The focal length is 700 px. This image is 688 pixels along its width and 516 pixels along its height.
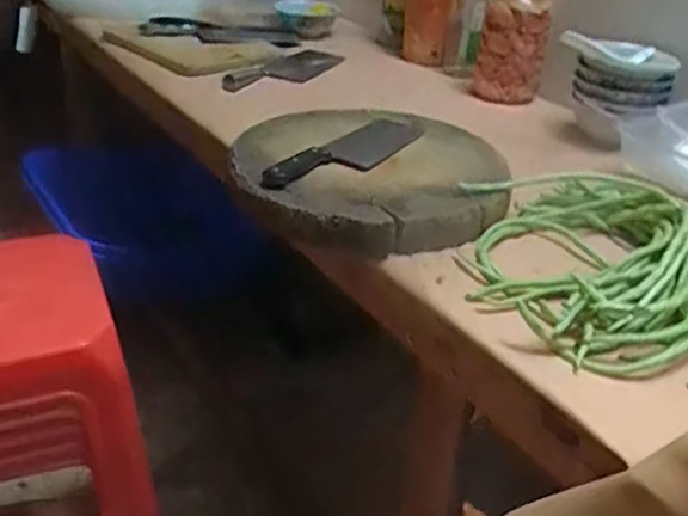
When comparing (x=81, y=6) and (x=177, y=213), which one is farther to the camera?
(x=177, y=213)

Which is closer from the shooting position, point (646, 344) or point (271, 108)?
point (646, 344)

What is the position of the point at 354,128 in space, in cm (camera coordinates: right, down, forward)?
(1.4, -17.8, 96.7)

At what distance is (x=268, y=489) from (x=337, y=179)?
674 millimetres

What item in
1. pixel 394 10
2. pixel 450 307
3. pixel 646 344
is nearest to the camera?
pixel 646 344

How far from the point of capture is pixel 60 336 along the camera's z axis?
2.805ft

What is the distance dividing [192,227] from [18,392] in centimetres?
60.1

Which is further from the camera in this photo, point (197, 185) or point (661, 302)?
point (197, 185)

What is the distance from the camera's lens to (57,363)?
80.7 centimetres

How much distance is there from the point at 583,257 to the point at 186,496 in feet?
2.89

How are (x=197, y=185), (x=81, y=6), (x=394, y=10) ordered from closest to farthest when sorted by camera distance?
(x=81, y=6), (x=197, y=185), (x=394, y=10)

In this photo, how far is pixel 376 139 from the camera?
0.97 meters

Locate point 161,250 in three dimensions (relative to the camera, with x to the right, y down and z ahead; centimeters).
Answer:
(-36.3, -1.5, 140.4)

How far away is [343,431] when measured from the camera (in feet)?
4.34

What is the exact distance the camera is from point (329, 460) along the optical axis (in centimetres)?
129.9

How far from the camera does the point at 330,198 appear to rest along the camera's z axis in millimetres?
895

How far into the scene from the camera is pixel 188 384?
147.8 centimetres

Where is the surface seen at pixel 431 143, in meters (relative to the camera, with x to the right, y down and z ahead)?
(0.119, -0.155, 0.958)

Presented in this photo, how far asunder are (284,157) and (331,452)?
0.64m

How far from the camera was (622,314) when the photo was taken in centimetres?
67.4

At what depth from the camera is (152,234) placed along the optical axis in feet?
4.53

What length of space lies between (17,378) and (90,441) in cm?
12.4

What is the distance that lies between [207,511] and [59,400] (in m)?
0.57
